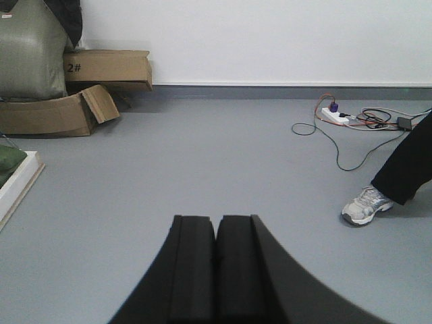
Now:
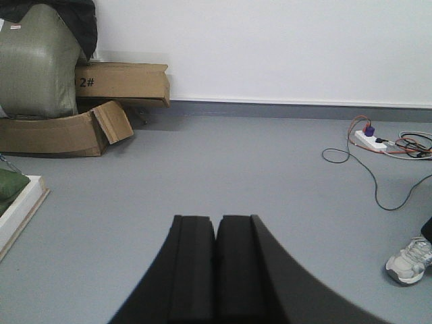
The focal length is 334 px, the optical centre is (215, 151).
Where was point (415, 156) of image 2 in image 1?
[373, 127]
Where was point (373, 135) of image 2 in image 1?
[337, 111]
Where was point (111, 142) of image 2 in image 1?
[99, 122]
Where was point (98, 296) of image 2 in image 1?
[97, 245]
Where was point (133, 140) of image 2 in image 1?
[119, 121]
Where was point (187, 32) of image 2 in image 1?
[166, 20]
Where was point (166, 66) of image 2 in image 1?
[148, 52]
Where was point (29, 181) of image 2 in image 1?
[26, 155]
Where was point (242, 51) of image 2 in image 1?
[218, 37]
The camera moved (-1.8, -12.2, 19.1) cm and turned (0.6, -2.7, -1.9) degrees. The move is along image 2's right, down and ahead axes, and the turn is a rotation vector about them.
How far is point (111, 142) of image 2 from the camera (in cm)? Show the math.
Same point in image 1: (99, 122)
Lens distortion: small
With the camera's turn undone = (99, 122) rotated by (-0.6, 2.7, 1.9) degrees = (117, 122)
Parallax in y = 122 − 142 = -20 px
Pixels from centre = 122 − 151 = -29 px
Depth = (focal length × move down − pixels from centre × move ahead) ÷ parallax = (334 × (-12.2) − (-29) × 19.1) ÷ (-20) = (-4074.8 − (-553.9)) ÷ (-20) = -3520.9 ÷ (-20) = 176.0 cm
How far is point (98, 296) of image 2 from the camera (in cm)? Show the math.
Same point in image 1: (97, 245)
Lens distortion: small
With the camera's turn undone = (97, 245) rotated by (-0.6, 2.7, 1.9) degrees = (111, 244)
Parallax in y = 244 − 296 = -52 px
Pixels from centre = 244 − 151 = 93 px
Depth = (focal length × move down − pixels from centre × move ahead) ÷ parallax = (334 × (-12.2) − 93 × 19.1) ÷ (-52) = (-4074.8 − 1776.3) ÷ (-52) = -5851.1 ÷ (-52) = 112.5 cm
